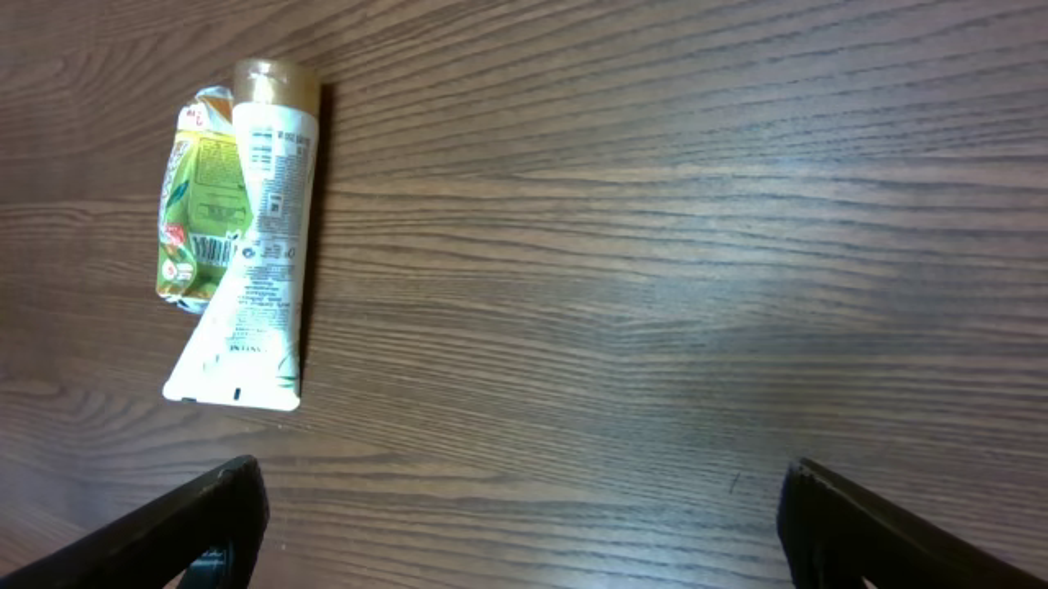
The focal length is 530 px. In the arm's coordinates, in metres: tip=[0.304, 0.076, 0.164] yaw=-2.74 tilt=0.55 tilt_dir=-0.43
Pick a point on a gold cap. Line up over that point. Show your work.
Gold cap: pixel (271, 80)
Spot straight below the gripper: (660, 353)
Gap right in the picture ≈ -0.209 m
Gap up in the picture ≈ 0.147 m
Picture right, in the arm's axes = (cos(yaw), sin(yaw)) = (cos(-2.74), sin(-2.74)) = (-0.920, -0.391)
Picture up, in the arm's axes = (-sin(yaw), cos(yaw)) = (0.391, -0.920)
Move = gap right * picture right + gap up * picture up = -0.209 * (-0.920, -0.391) + 0.147 * (0.391, -0.920) = (0.250, -0.054) m
New position = tip + move = (0.304, 0.076) + (0.250, -0.054) = (0.554, 0.022) m
Distance to move = sqrt(0.250^2 + (-0.054)^2) = 0.256 m
Lined up before the move (within 0.02 m)? 0.256 >= 0.02, so no
